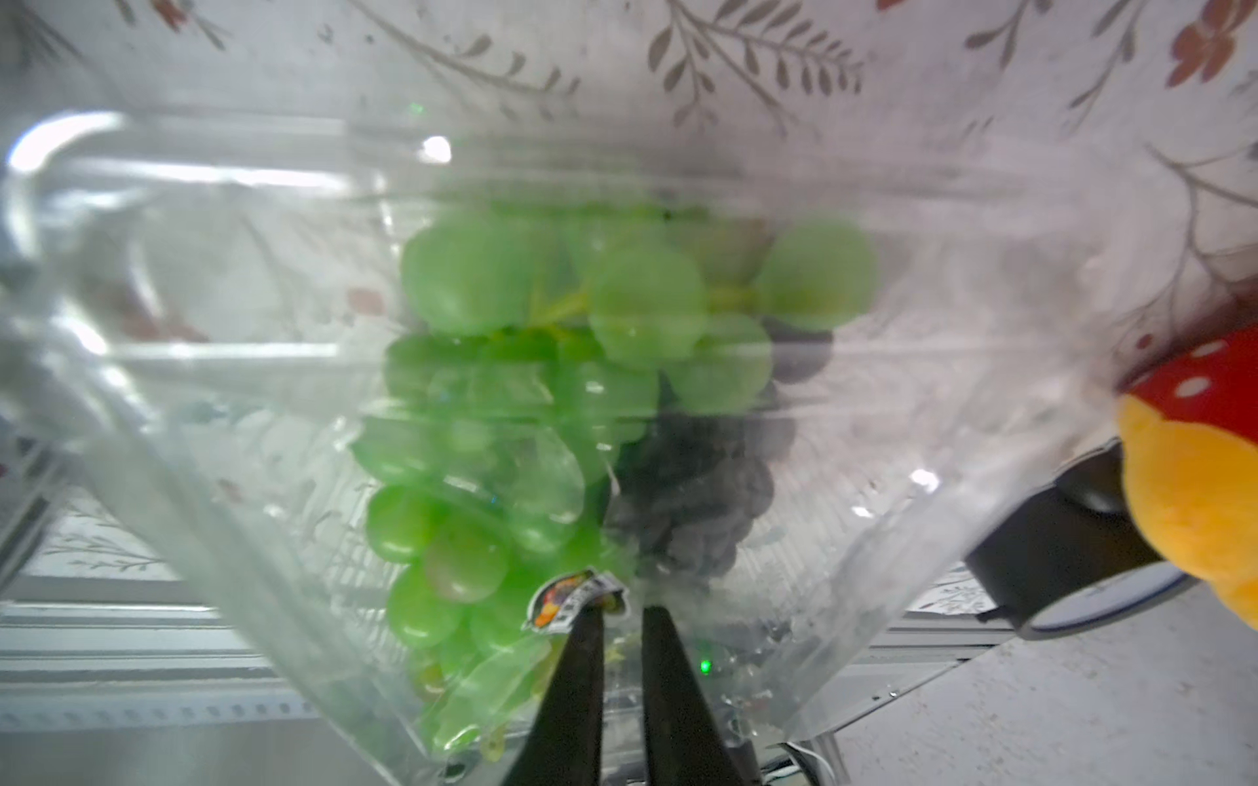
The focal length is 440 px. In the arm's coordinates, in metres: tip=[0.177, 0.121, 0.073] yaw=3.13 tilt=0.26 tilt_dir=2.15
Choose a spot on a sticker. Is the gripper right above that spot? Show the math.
Sticker: at (552, 623)
Spot straight below the gripper: (620, 584)
Offset right in the image ≈ -0.016 m
Offset up in the image ≈ -0.005 m
Image right, in the arm's axes = (cos(yaw), sin(yaw)) = (cos(3.13), sin(3.13)) = (-1.000, 0.012)
Image up, in the arm's axes = (-sin(yaw), cos(yaw)) = (-0.012, -1.000)
Move = offset right × image right + offset up × image up = -0.016 × (-1.000, 0.012) + (-0.005) × (-0.012, -1.000) = (0.016, 0.005) m
New position = tip + move = (0.177, 0.121) + (0.016, 0.005) = (0.193, 0.126) m
Distance to move = √(0.016² + 0.005²) = 0.017 m
Lined up (within 0.02 m)? 0.017 < 0.02, so yes
